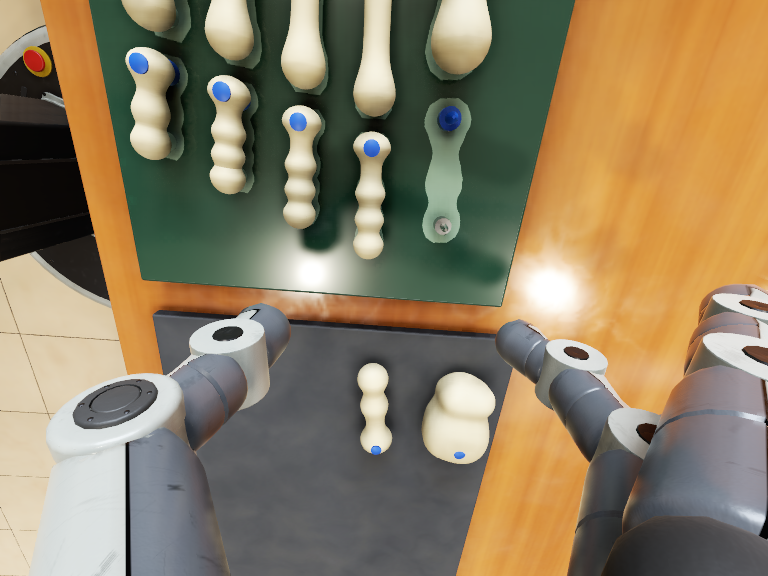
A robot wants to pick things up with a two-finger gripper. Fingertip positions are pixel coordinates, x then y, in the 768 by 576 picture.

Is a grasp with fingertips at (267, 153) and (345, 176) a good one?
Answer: Yes

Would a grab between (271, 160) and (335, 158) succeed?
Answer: Yes

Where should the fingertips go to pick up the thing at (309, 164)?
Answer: [[270, 164], [339, 172]]

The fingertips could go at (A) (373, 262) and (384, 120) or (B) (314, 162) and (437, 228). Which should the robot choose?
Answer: A

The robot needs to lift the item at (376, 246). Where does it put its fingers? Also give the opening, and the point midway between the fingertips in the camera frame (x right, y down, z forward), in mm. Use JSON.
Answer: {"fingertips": [[336, 195], [402, 196]], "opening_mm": 38, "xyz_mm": [-8, -53, 198]}

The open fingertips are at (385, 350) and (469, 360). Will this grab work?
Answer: No

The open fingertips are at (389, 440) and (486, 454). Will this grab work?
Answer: No

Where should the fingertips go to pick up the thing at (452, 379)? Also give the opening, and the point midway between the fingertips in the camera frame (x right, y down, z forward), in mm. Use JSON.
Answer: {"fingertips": [[412, 402], [497, 413]], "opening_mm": 68, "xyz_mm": [56, 94, 268]}

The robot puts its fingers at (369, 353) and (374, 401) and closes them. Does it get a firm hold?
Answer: No

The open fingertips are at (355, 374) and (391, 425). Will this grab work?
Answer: No

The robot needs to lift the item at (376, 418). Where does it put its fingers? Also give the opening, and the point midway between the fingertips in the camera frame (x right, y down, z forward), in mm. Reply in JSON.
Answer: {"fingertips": [[348, 402], [400, 400]], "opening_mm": 42, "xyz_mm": [-8, 89, 269]}

